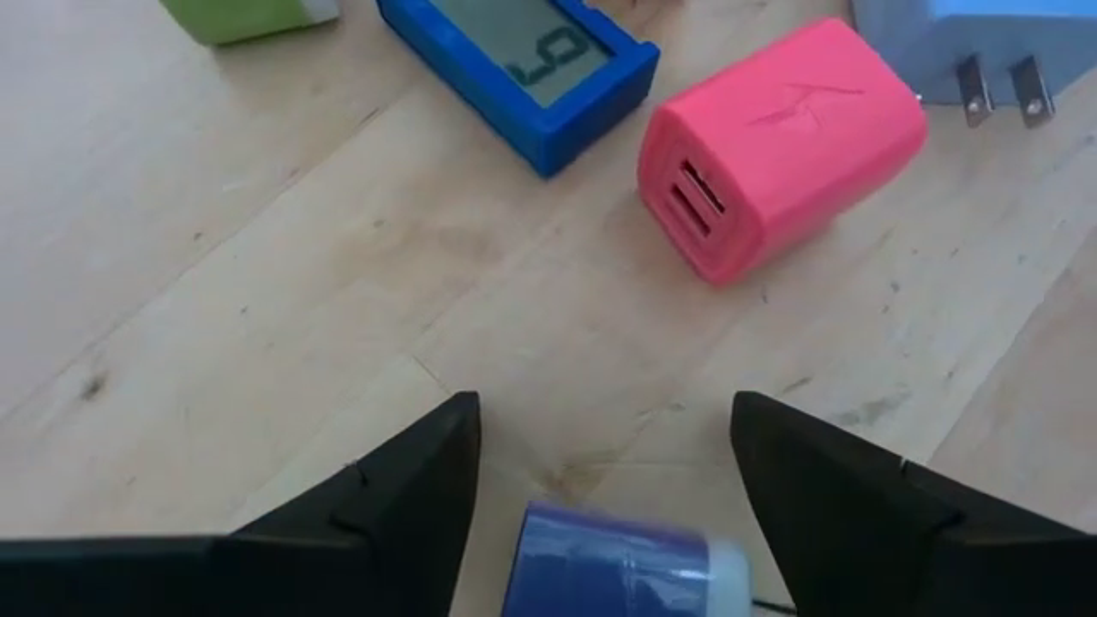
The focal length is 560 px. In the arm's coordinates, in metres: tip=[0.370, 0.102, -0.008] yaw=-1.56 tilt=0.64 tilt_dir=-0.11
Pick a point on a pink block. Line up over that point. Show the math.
Pink block: at (780, 146)
Spot straight below the gripper: (604, 411)
Offset right in the picture ≈ 0.024 m
Offset up in the picture ≈ 0.040 m
Picture right, in the arm's axes = (cos(yaw), sin(yaw)) = (cos(-1.56), sin(-1.56)) = (0.011, -1.000)
Picture up, in the arm's axes = (-sin(yaw), cos(yaw)) = (1.000, 0.011)
Move = offset right × picture right + offset up × picture up = 0.024 × (0.011, -1.000) + 0.040 × (1.000, 0.011) = (0.040, -0.024) m
New position = tip + move = (0.370, 0.102) + (0.040, -0.024) = (0.410, 0.078) m
Distance to move = √(0.040² + (-0.024)²) = 0.047 m
Lined up to begin with (within 0.02 m)? 0.047 ≥ 0.02, so no
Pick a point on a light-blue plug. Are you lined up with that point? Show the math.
Light-blue plug: at (960, 48)
Spot straight below the gripper: (604, 411)
Offset right in the picture ≈ 0.075 m
Offset up in the picture ≈ 0.074 m
Picture right, in the arm's axes = (cos(yaw), sin(yaw)) = (cos(-1.56), sin(-1.56)) = (0.011, -1.000)
Picture up, in the arm's axes = (-sin(yaw), cos(yaw)) = (1.000, 0.011)
Move = offset right × picture right + offset up × picture up = 0.075 × (0.011, -1.000) + 0.074 × (1.000, 0.011) = (0.075, -0.074) m
New position = tip + move = (0.370, 0.102) + (0.075, -0.074) = (0.445, 0.028) m
Distance to move = √(0.075² + (-0.074)²) = 0.105 m
Lined up (within 0.02 m)? 0.105 ≥ 0.02, so no
